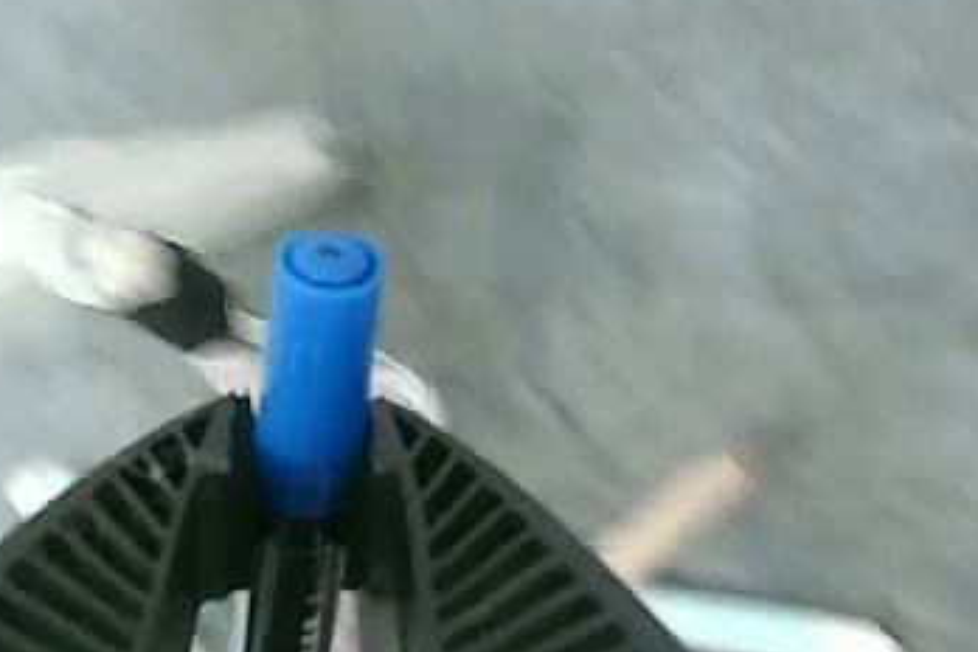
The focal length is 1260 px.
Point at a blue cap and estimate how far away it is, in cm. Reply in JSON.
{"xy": [327, 274], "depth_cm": 11.8}
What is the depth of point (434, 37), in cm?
40.4
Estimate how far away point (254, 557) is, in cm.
12.6
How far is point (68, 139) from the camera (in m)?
0.46
